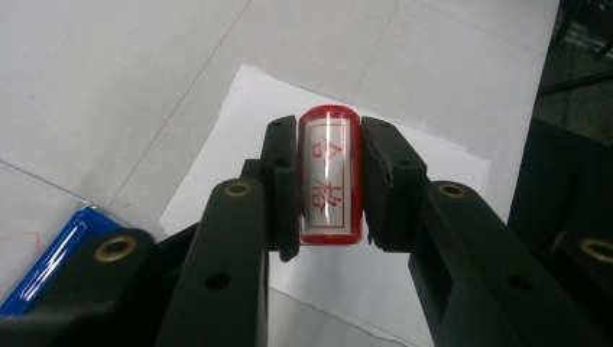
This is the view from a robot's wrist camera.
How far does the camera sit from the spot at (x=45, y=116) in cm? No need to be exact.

About 18cm.

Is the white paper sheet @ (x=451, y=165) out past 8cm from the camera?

Yes.

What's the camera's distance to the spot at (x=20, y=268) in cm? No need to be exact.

About 15cm.

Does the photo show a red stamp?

Yes.

